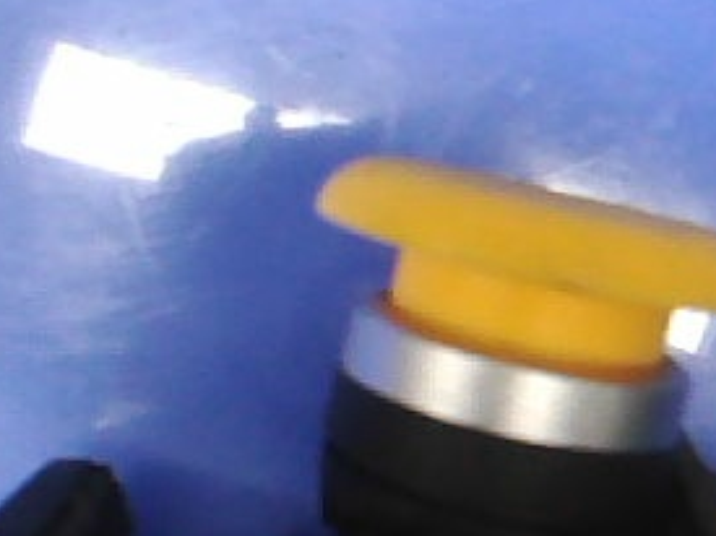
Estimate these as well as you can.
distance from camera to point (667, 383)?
10.7 centimeters
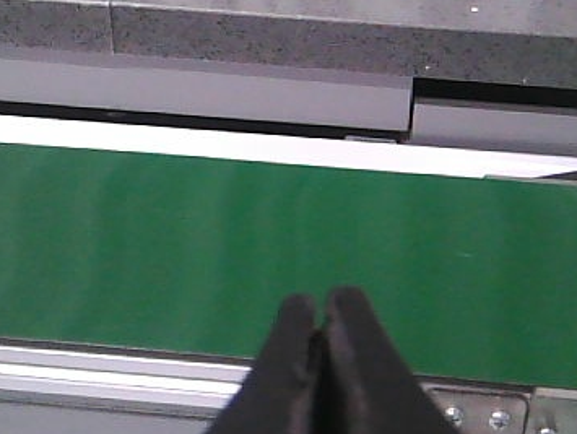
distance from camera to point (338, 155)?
58.1 centimeters
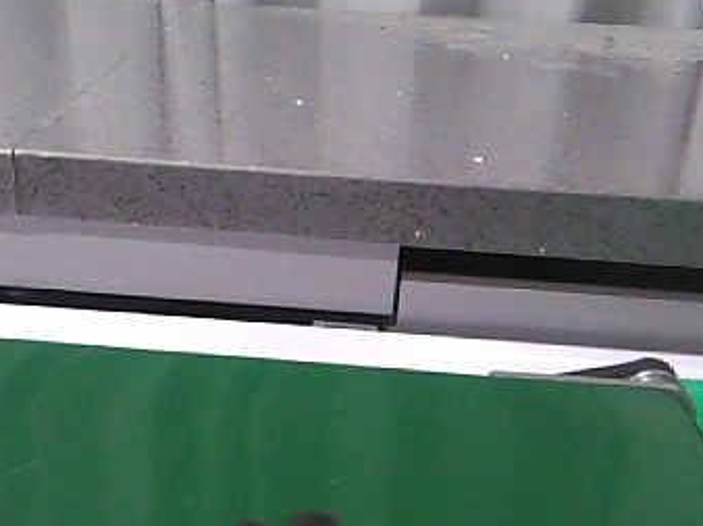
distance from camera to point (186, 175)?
56.6 centimeters
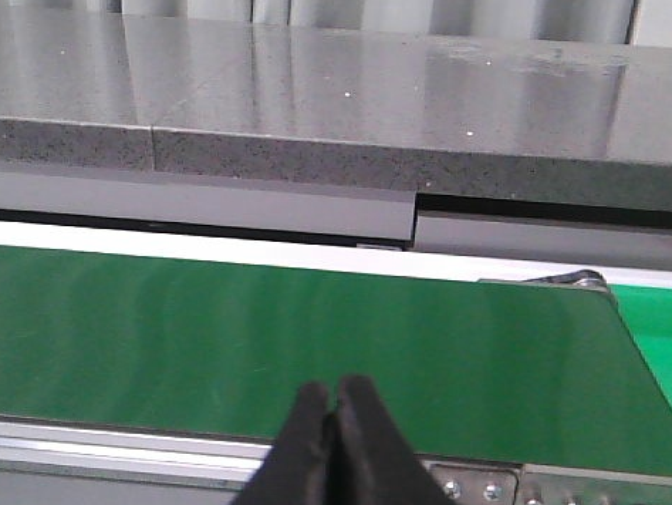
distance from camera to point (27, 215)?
62.5 centimeters
